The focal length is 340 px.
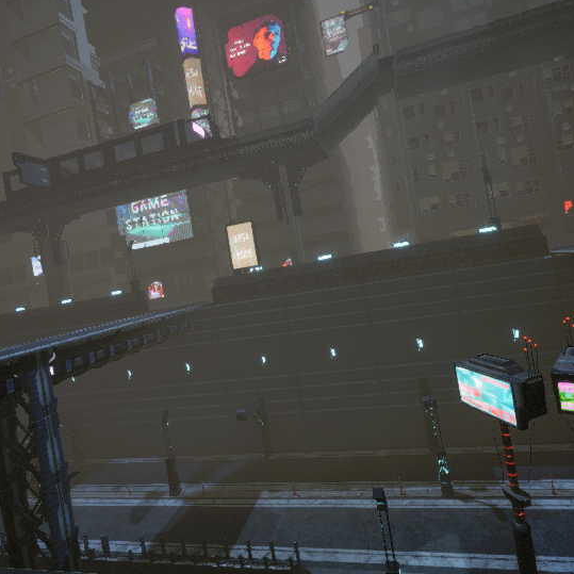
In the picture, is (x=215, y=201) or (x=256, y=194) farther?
(x=215, y=201)

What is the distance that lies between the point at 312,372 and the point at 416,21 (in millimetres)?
34456

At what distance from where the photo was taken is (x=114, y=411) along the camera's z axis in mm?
31382

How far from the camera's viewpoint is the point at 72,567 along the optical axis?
1648 centimetres

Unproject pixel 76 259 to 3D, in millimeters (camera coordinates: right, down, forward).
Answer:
(-30000, -4171, 50282)

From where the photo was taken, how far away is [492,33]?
20.7 metres

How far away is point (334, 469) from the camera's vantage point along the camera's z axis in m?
23.6

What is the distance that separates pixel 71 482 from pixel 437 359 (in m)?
29.7

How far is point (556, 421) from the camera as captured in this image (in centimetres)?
2153

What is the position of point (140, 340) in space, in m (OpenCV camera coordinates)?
(-9.10, 3.23, 22.04)

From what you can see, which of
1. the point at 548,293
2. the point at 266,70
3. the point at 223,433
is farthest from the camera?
the point at 266,70

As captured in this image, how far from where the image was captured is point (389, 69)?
23.8 meters

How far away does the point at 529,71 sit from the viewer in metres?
28.8

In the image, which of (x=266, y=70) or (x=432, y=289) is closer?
(x=432, y=289)

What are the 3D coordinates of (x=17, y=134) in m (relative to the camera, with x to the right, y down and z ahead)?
(-39.58, -22.65, 51.17)

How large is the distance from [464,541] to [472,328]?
1177 centimetres

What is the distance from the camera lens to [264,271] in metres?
27.1

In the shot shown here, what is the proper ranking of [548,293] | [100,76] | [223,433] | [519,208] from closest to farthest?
[548,293] < [223,433] < [519,208] < [100,76]

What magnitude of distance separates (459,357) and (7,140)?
66162mm

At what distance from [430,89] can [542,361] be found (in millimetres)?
21603

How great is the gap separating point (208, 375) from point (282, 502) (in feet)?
36.0

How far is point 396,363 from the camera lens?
2427 cm

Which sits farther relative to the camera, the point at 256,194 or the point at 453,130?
the point at 256,194
